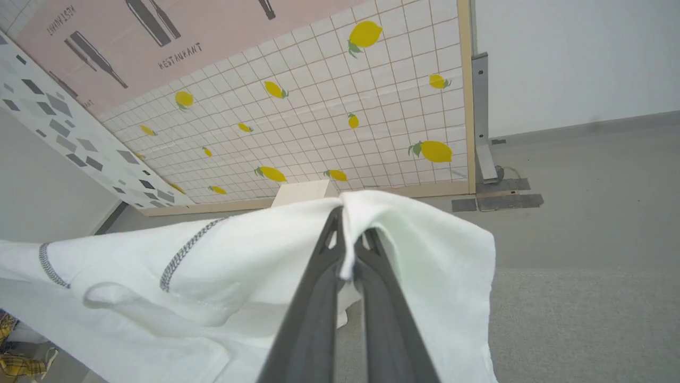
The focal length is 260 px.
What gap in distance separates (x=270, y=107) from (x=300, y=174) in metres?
0.280

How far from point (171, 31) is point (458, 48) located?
69.3 centimetres

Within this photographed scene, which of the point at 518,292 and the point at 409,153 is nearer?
the point at 518,292

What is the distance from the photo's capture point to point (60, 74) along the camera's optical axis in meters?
0.839

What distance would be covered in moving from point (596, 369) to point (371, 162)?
0.672m

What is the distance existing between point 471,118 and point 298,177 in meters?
0.602

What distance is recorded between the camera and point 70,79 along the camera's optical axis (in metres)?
0.848

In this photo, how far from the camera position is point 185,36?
655 mm

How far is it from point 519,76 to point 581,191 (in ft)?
1.197

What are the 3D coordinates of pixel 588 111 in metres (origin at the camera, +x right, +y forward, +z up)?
(0.739, 0.754, 0.236)

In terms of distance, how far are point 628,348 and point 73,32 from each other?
4.280 ft

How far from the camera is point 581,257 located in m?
0.609

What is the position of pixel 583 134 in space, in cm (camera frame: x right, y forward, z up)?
(77.4, 81.0, 17.7)

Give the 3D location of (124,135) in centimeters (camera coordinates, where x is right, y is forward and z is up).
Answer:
(-85.6, 101.9, 21.9)

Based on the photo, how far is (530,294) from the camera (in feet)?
1.051

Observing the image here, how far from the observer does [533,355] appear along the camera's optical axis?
0.272m

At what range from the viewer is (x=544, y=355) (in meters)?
0.269

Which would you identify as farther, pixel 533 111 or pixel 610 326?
pixel 533 111

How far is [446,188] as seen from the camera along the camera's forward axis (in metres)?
0.849

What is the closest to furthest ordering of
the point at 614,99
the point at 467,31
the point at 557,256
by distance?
the point at 467,31 → the point at 557,256 → the point at 614,99

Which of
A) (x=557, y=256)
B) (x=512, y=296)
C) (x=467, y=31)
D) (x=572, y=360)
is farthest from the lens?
(x=557, y=256)

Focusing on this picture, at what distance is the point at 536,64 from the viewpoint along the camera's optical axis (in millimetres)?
696

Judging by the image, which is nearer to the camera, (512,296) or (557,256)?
(512,296)
